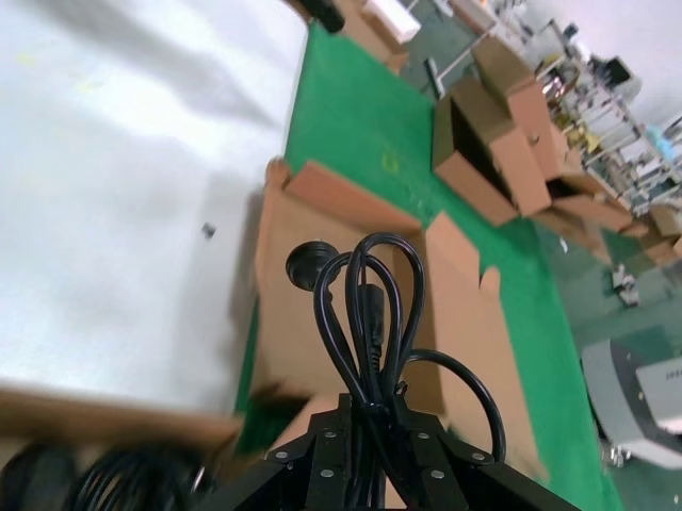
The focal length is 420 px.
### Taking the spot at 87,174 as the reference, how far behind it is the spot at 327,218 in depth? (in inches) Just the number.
5.7

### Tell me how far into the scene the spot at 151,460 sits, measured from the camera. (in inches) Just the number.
9.3

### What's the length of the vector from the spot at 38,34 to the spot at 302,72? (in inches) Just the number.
13.6

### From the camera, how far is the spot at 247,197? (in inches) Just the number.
17.8

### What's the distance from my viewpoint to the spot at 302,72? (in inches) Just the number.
25.4

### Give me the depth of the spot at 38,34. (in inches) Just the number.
15.5

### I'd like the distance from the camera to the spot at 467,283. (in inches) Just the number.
24.1

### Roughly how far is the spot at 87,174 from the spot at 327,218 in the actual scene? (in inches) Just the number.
9.8

